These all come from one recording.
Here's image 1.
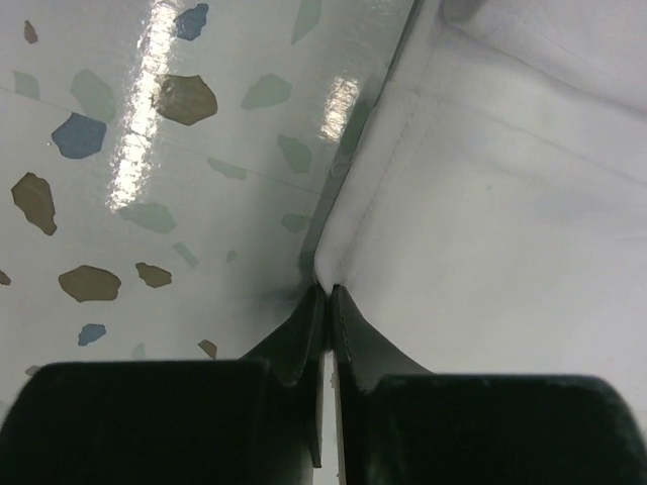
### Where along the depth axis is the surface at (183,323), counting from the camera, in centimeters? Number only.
14.7

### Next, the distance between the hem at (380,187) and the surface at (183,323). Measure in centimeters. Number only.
8.7

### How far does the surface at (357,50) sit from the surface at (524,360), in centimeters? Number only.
15.4

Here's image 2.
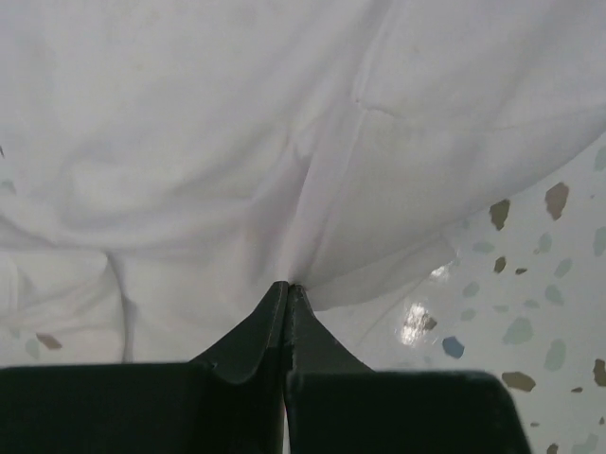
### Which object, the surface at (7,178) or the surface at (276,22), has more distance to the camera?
surface at (7,178)

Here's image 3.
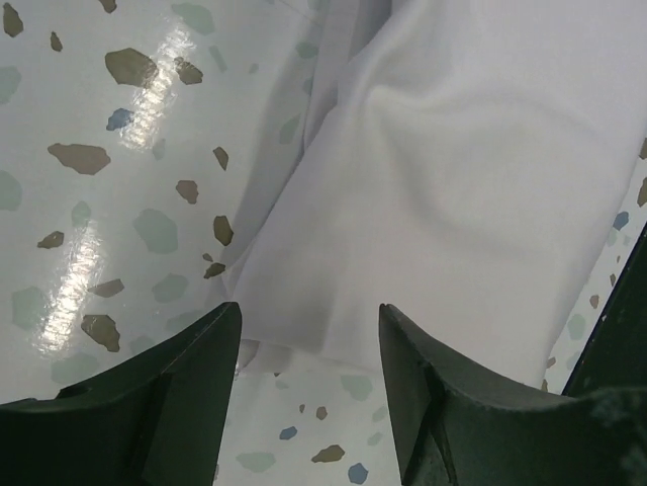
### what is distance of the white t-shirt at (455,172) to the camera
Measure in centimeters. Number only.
17.0

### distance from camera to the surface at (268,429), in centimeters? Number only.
20.8

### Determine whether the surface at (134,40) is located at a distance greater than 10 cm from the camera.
Yes.

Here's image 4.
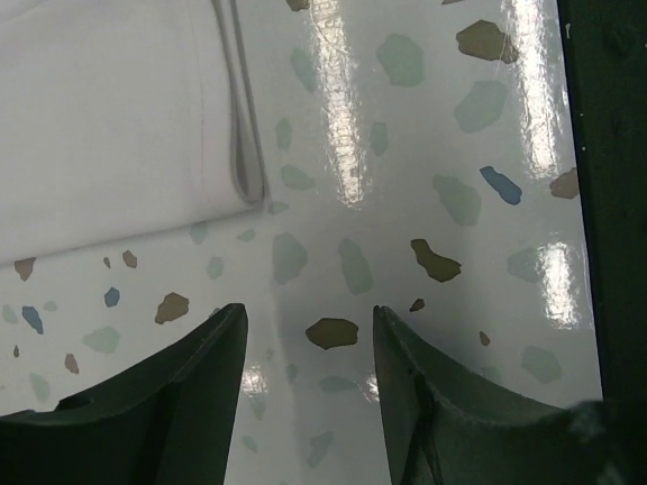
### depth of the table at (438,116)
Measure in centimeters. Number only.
14.7

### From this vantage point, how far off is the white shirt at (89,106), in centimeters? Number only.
18.7

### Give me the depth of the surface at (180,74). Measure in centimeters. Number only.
17.2

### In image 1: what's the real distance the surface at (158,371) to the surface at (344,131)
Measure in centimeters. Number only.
10.9

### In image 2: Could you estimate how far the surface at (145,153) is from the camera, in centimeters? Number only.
24.3

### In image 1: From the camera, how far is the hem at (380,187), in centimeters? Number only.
13.7

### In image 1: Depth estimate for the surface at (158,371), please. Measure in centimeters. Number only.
3.4

